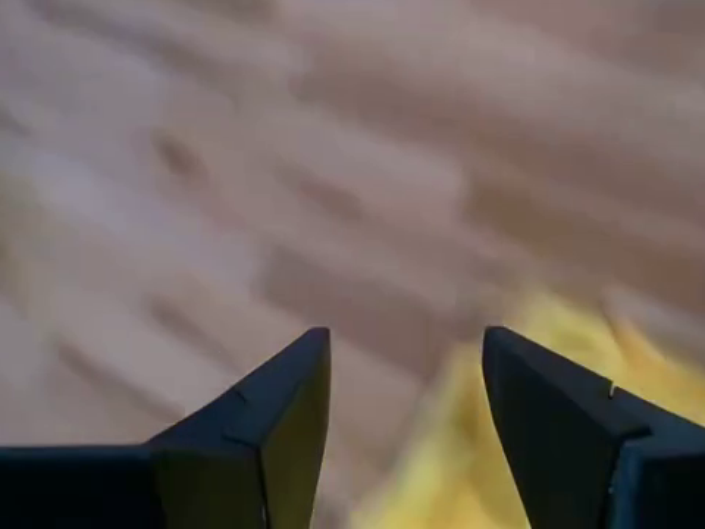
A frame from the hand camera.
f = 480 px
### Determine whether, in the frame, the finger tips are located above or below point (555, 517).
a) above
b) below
a

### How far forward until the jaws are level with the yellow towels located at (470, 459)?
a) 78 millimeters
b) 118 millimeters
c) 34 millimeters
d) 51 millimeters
b

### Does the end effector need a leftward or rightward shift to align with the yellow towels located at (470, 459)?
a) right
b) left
a

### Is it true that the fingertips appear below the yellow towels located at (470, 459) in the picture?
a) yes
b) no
b

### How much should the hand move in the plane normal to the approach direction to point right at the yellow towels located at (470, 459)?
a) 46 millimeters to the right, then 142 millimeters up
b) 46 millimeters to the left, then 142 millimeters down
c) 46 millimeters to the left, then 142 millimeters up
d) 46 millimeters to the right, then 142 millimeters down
d

